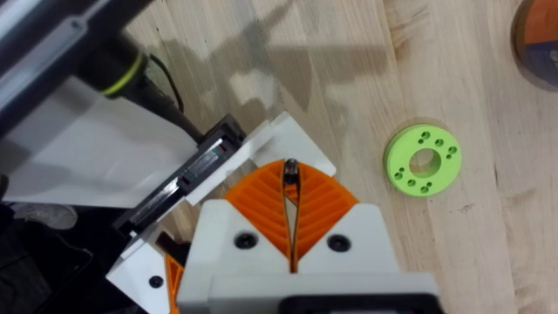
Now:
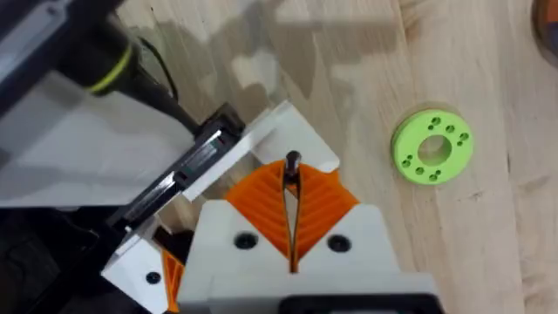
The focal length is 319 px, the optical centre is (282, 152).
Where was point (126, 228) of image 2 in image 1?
[131, 233]
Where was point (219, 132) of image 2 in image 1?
[220, 140]
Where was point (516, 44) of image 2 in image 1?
[498, 63]
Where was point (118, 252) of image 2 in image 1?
[123, 255]
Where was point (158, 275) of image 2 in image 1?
[161, 279]
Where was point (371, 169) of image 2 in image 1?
[365, 182]
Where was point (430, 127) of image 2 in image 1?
[420, 141]
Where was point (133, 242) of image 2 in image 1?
[138, 246]
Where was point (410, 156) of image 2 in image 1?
[402, 169]
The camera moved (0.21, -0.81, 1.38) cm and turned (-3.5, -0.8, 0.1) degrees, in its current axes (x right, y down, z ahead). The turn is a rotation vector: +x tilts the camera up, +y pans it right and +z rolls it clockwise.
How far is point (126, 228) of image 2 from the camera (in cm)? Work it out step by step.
In image 1: (131, 233)
Lens distortion: small
With the camera's turn undone = (131, 233) rotated by (3.5, 0.8, -0.1) degrees = (139, 212)
Shift in y = 212 − 228 = -16 px
Pixels from centre = 212 − 152 = 60 px
Depth = (focal length × move down − pixels from centre × move ahead) ÷ shift = (319 × (-0.81) − 60 × 1.38) ÷ (-16) = (-258.39 − 82.8) ÷ (-16) = -341.19 ÷ (-16) = 21.3 cm
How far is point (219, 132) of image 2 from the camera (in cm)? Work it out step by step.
In image 1: (220, 140)
Lens distortion: small
With the camera's turn undone = (220, 140) rotated by (3.5, 0.8, -0.1) degrees = (224, 121)
Shift in y = 121 − 132 = -11 px
Pixels from centre = 121 − 152 = -31 px
Depth = (focal length × move down − pixels from centre × move ahead) ÷ shift = (319 × (-0.81) − (-31) × 1.38) ÷ (-11) = (-258.39 − (-42.78)) ÷ (-11) = -215.61 ÷ (-11) = 19.6 cm
